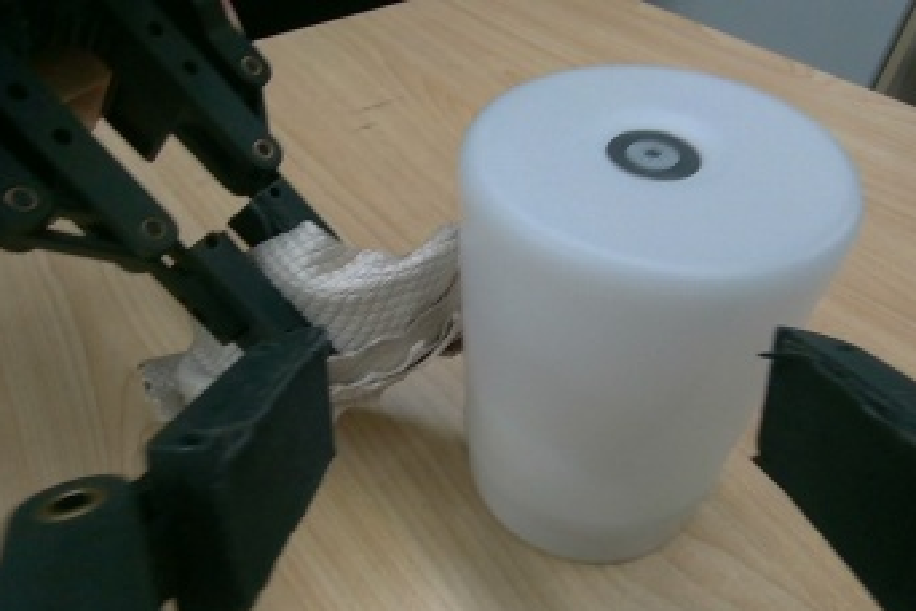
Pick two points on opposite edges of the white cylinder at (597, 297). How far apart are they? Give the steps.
Actual size: about 13.5 cm
Edge pixels: (484, 497), (719, 82)
Size in the image = sqrt((719 - 484)^2 + (497 - 82)^2) = 477 px
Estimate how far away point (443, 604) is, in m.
0.172
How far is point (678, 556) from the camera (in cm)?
18.2
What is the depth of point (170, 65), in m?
0.133
